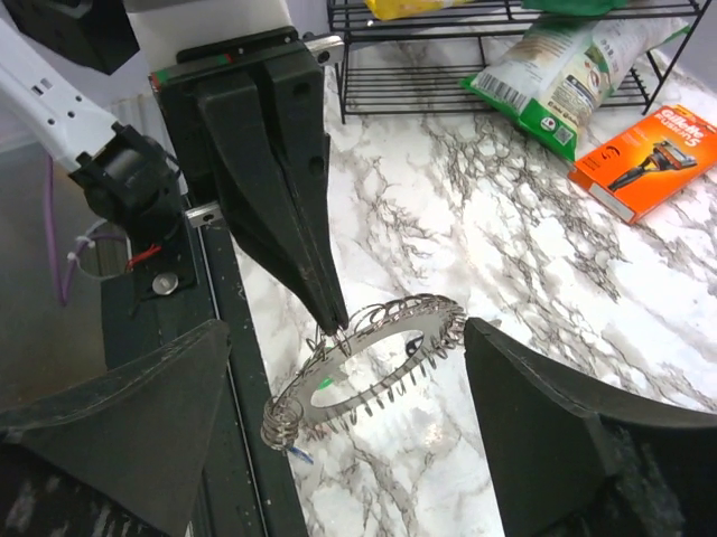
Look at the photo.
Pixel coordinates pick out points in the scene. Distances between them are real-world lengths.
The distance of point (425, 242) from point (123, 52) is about 361 millimetres.
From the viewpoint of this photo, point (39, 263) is 548 millimetres away.
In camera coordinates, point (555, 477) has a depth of 80 millimetres.
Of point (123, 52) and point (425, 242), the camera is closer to point (123, 52).
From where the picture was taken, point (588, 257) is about 499 millimetres away.
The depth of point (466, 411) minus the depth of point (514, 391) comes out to 324 millimetres.
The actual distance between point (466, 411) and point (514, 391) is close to 348 millimetres.
